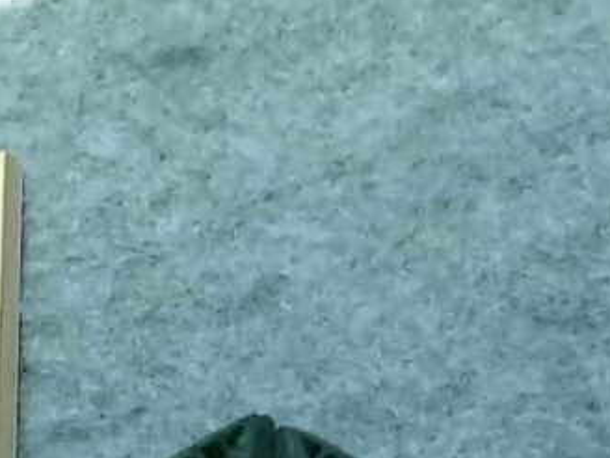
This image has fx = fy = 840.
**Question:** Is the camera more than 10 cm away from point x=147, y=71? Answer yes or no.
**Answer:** Yes

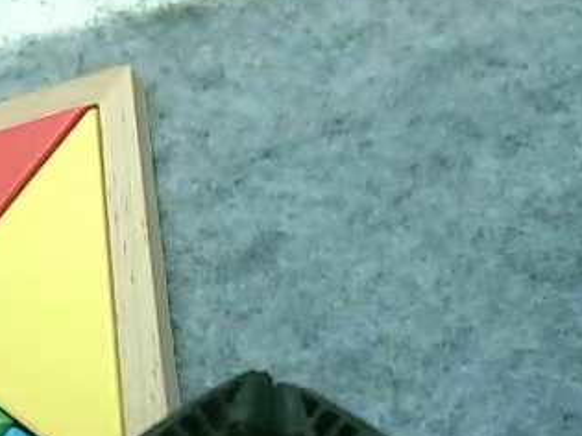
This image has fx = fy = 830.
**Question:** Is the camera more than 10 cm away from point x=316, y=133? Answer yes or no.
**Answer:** Yes

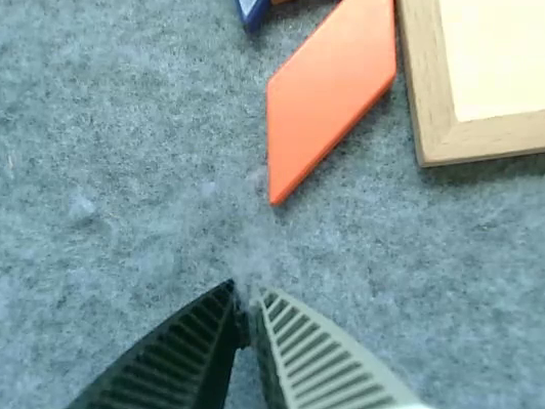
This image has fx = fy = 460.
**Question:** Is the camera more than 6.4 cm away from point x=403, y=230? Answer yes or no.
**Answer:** Yes

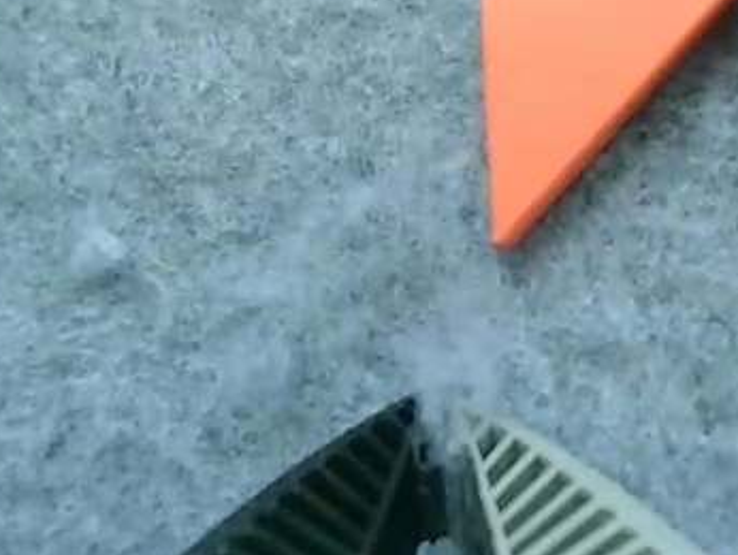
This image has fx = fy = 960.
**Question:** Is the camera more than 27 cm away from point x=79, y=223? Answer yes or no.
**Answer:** No

